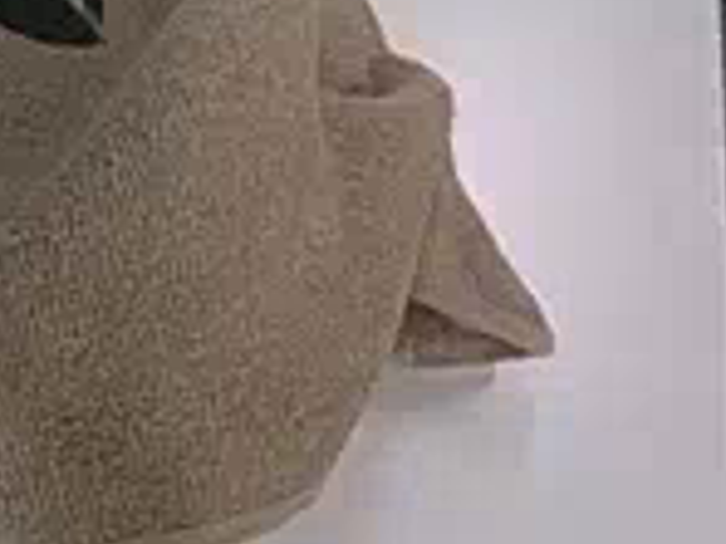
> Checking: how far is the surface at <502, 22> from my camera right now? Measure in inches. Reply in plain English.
It's about 18.4 inches away.
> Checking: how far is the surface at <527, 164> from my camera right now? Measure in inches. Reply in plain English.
It's about 17.6 inches away.
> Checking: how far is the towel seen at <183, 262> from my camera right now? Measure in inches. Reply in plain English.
It's about 10.6 inches away.
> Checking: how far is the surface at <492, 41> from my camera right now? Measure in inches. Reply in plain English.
It's about 18.1 inches away.
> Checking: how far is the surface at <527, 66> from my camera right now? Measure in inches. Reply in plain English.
It's about 18.4 inches away.
